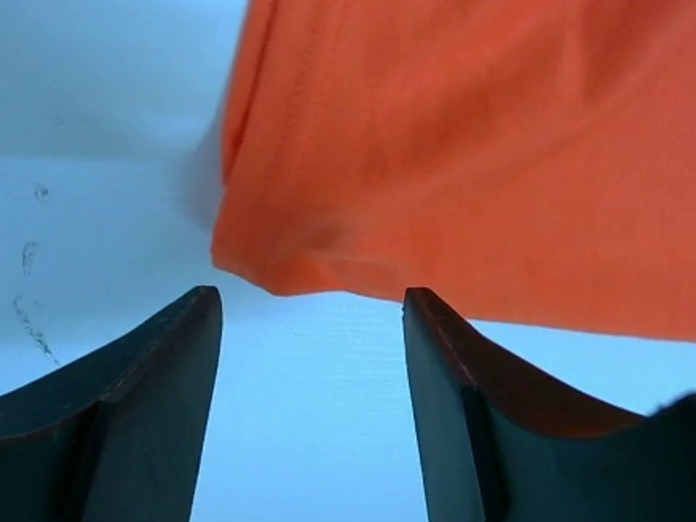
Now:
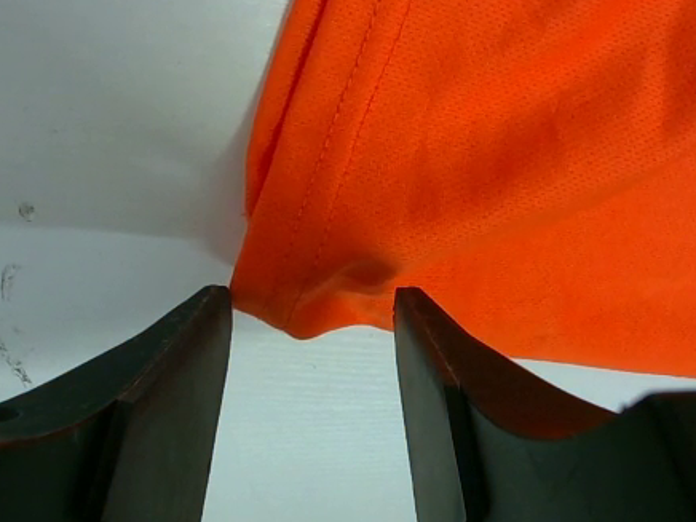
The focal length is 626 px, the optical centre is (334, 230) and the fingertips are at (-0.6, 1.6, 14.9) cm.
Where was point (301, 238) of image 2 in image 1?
[270, 203]
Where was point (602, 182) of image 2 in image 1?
[535, 143]
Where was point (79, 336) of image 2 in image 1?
[93, 308]
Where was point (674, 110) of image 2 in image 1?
[594, 77]
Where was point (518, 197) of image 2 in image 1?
[460, 160]
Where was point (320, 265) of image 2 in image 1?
[288, 227]
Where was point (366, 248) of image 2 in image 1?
[328, 211]
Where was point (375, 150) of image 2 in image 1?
[331, 126]
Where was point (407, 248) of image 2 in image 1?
[365, 210]
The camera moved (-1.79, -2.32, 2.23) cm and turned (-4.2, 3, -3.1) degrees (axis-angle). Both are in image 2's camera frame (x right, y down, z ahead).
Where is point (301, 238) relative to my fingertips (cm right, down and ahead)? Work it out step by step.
Same point in image 1: (270, 203)
Lens distortion: small
Without the rotation = (270, 203) rotated by (4.2, -3, 3.1) degrees = (239, 152)
Parallax in y = 152 - 238 = -86 px
Pixels from centre = 152 - 230 = -78 px
Depth = (focal length × move down - pixels from centre × move ahead) / parallax = (626 × (-2.32) - (-78) × 2.23) / (-86) = (-1452.32 - (-173.94)) / (-86) = -1278.38 / (-86) = 14.9 cm
Right of the camera = (x - centre x) × depth / focal length = (301 - 334) × 14.9 / 626 = -0.8 cm
Down from the camera = (y - centre y) × depth / focal length = (238 - 230) × 14.9 / 626 = 0.2 cm
Offset = (right, down, depth) - fingertips = (-0.8, 0.2, 14.9) - (-0.6, 1.6, 14.9) = (-0.2, -1.4, 0.0) cm
If I closed now, would that point be between the fingertips? maybe
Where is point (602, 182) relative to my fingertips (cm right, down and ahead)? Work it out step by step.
Same point in image 1: (535, 143)
Lens distortion: small
Without the rotation = (535, 143) rotated by (4.2, -3, 3.1) degrees = (507, 108)
Parallax in x = 507 - 602 = -95 px
Pixels from centre = 507 - 334 = 173 px
Depth = (focal length × move right - pixels from centre × move ahead) / parallax = (626 × (-1.79) - 173 × 2.23) / (-95) = (-1120.54 - 385.79) / (-95) = -1506.33 / (-95) = 15.9 cm
Right of the camera = (x - centre x) × depth / focal length = (602 - 334) × 15.9 / 626 = 6.8 cm
Down from the camera = (y - centre y) × depth / focal length = (182 - 230) × 15.9 / 626 = -1.2 cm
Offset = (right, down, depth) - fingertips = (6.8, -1.2, 15.9) - (-0.6, 1.6, 14.9) = (7.4, -2.8, 1.0) cm
If I closed now, would that point be between the fingertips? no
